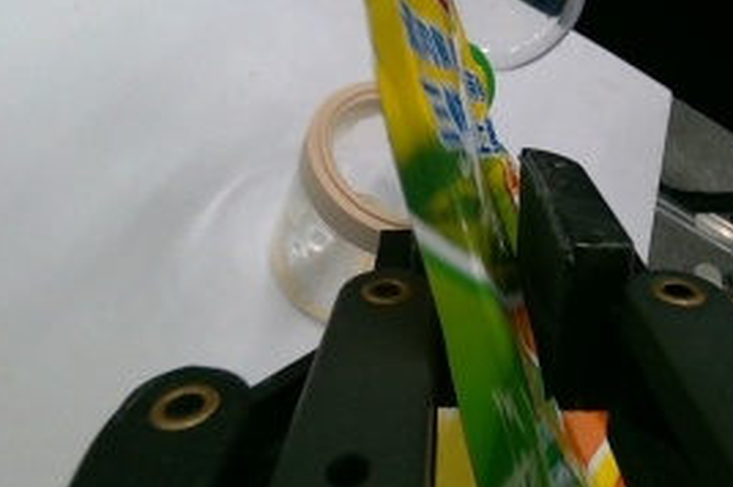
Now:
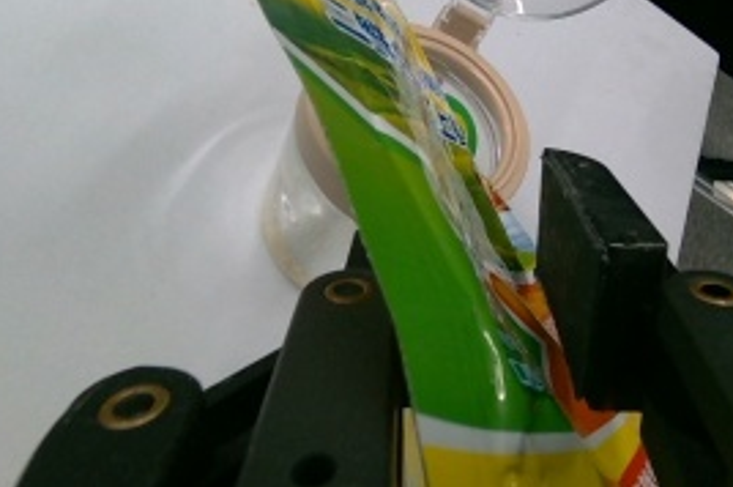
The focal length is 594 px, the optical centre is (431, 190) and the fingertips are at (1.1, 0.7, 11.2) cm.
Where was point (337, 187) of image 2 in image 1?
[342, 219]
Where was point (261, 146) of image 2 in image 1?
[267, 194]
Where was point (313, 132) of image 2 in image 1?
[316, 173]
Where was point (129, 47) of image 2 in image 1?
[150, 116]
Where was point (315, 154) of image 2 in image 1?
[319, 191]
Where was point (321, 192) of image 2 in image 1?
[327, 226]
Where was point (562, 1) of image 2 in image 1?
[514, 56]
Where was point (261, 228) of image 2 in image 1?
[270, 264]
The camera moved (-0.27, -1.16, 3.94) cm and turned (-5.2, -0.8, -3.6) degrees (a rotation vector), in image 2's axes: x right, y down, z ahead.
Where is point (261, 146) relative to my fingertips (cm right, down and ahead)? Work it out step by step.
In image 1: (267, 194)
Lens distortion: small
Without the rotation = (267, 194) rotated by (5.2, 0.8, 3.6) degrees = (277, 130)
Disparity in x = 277 − 261 = 16 px
Pixels from centre = 277 − 431 = -154 px
Depth = (focal length × move right − pixels from centre × move ahead) ÷ disparity = (594 × (-0.27) − (-154) × 3.94) ÷ 16 = (-160.38 − (-606.76)) ÷ 16 = 446.38 ÷ 16 = 27.9 cm
Right of the camera = (x − centre x) × depth ÷ focal length = (261 − 431) × 27.9 ÷ 594 = -8.0 cm
Down from the camera = (y − centre y) × depth ÷ focal length = (146 − 190) × 27.9 ÷ 594 = -2.1 cm
Offset = (right, down, depth) − fingertips = (-8.0, -2.1, 27.9) − (1.1, 0.7, 11.2) = (-9.1, -2.8, 16.7) cm
Would the fingertips close on that exact spot? no
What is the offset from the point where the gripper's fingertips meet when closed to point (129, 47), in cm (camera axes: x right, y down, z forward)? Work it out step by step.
In image 1: (150, 116)
Lens distortion: small
Without the rotation = (150, 116) rotated by (5.2, 0.8, 3.6) degrees = (162, 44)
Disparity in x = 162 − 129 = 33 px
Pixels from centre = 162 − 431 = -269 px
Depth = (focal length × move right − pixels from centre × move ahead) ÷ disparity = (594 × (-0.27) − (-269) × 3.94) ÷ 33 = (-160.38 − (-1059.86)) ÷ 33 = 899.48 ÷ 33 = 27.3 cm
Right of the camera = (x − centre x) × depth ÷ focal length = (129 − 431) × 27.3 ÷ 594 = -13.9 cm
Down from the camera = (y − centre y) × depth ÷ focal length = (47 − 190) × 27.3 ÷ 594 = -6.6 cm
Offset = (right, down, depth) − fingertips = (-13.9, -6.6, 27.3) − (1.1, 0.7, 11.2) = (-15.0, -7.3, 16.1) cm
Would the fingertips close on that exact spot? no
